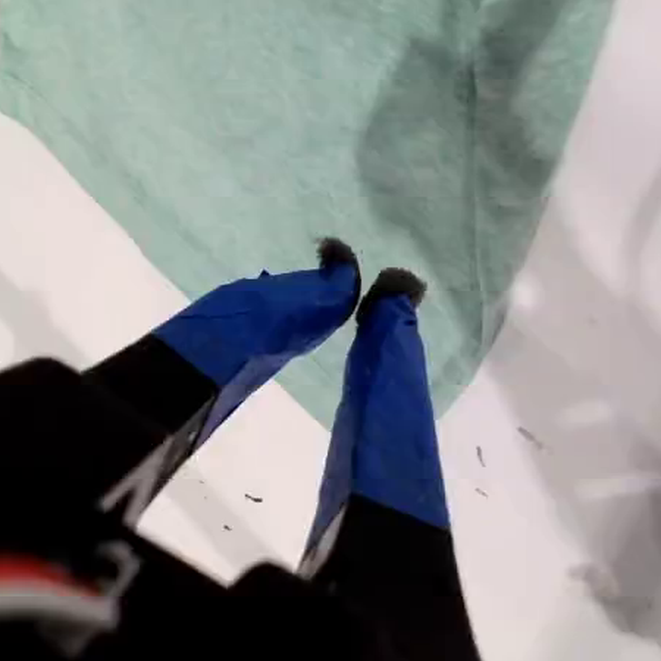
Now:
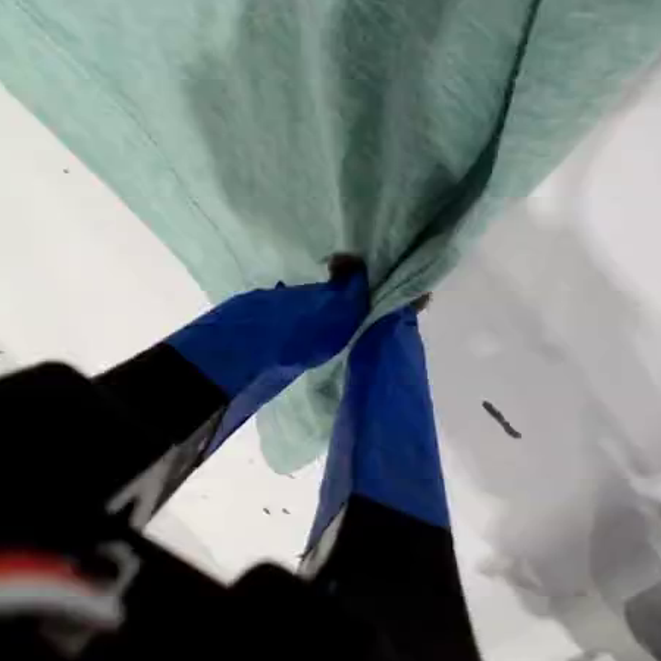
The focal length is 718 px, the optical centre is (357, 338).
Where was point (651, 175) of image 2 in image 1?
[583, 218]
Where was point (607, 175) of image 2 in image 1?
[555, 224]
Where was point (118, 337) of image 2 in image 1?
[246, 426]
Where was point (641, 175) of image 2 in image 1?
[577, 219]
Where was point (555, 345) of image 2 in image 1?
[558, 363]
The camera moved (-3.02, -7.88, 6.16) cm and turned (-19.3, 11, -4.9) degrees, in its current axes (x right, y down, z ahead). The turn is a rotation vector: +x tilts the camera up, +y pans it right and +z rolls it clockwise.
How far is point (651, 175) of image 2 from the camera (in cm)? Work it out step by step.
Match in image 1: (583, 218)
Lens distortion: small
Without the rotation = (583, 218) rotated by (19.3, -11, 4.9) degrees = (475, -28)
Shift in y = -28 − 175 = -203 px
Pixels from centre = -28 − 338 = -366 px
Depth = (focal length × move down − pixels from centre × move ahead) / shift = (718 × (-7.88) − (-366) × 6.16) / (-203) = (-5657.84 − (-2254.56)) / (-203) = -3403.28 / (-203) = 16.8 cm
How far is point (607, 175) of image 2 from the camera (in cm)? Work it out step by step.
Match in image 1: (555, 224)
Lens distortion: small
Without the rotation = (555, 224) rotated by (19.3, -11, 4.9) degrees = (446, -26)
Shift in y = -26 − 175 = -201 px
Pixels from centre = -26 − 338 = -364 px
Depth = (focal length × move down − pixels from centre × move ahead) / shift = (718 × (-7.88) − (-364) × 6.16) / (-201) = (-5657.84 − (-2242.24)) / (-201) = -3415.6 / (-201) = 17.0 cm
